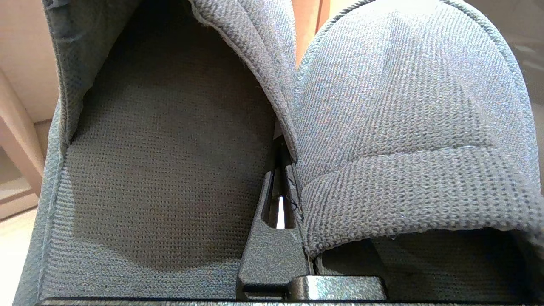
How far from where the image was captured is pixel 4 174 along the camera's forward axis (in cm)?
86.1

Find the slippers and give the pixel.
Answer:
(382, 127)

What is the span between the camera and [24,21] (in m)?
1.03

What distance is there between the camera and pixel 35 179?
841 millimetres

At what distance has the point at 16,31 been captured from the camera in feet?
3.37
